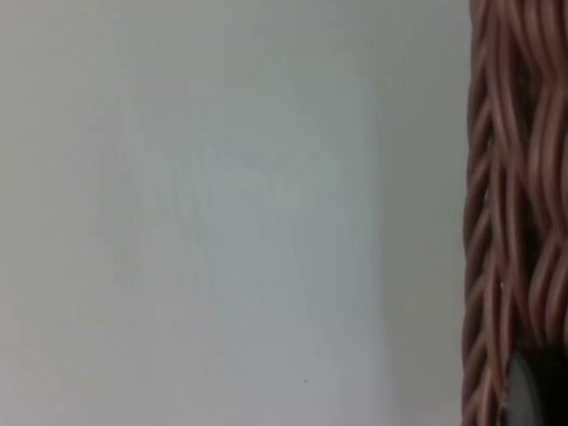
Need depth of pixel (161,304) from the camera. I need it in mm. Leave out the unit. 241
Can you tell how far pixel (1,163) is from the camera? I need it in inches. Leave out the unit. 8.5
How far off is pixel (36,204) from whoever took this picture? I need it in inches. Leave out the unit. 8.7
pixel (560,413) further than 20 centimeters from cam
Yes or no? No.
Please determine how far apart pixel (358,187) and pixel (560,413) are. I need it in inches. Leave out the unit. 5.7
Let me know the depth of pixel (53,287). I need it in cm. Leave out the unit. 22.6
